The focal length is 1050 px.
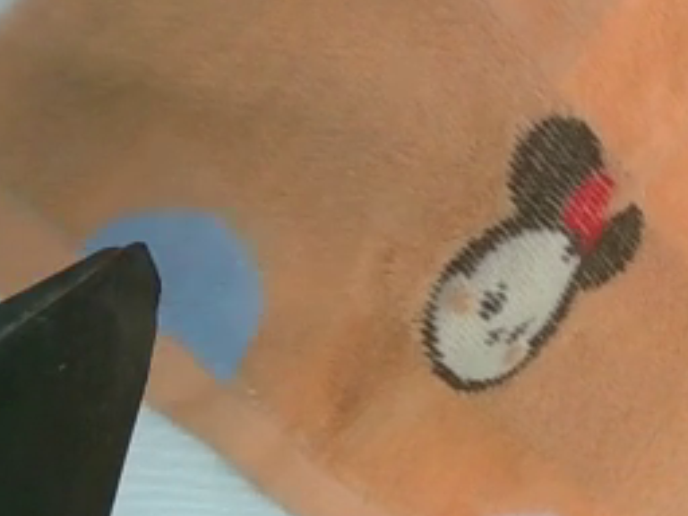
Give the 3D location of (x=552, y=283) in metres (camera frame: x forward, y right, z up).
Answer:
(0.234, 0.047, -0.006)

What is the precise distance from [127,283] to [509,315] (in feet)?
0.357

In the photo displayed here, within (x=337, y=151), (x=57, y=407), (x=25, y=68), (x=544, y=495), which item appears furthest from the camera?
(x=544, y=495)

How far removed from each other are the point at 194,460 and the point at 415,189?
0.069 meters

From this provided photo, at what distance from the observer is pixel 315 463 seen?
0.749 feet

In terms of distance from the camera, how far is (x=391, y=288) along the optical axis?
219 millimetres

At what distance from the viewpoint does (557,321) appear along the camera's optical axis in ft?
0.785

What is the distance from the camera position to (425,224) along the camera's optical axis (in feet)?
0.711

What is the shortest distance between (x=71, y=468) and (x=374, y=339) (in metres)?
0.101

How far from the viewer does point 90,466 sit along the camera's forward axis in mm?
135

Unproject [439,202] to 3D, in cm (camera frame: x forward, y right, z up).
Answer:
(21.6, 2.0, 1.1)

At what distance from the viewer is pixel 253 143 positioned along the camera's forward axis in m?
0.197

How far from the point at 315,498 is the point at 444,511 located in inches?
1.32

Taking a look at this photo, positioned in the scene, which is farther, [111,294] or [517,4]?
[517,4]

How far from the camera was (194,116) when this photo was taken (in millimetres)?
191

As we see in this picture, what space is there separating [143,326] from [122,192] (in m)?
0.043

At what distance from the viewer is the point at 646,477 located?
0.270 metres

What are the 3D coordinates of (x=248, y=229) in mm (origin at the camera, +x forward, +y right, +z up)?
(203, -18, 6)

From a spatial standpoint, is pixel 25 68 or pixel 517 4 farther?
pixel 517 4

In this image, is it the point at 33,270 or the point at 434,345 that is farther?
the point at 434,345

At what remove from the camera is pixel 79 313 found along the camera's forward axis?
13.1 cm

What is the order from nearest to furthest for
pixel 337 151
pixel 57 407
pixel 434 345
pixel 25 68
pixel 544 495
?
pixel 57 407 → pixel 25 68 → pixel 337 151 → pixel 434 345 → pixel 544 495

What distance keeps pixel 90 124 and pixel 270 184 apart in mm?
35
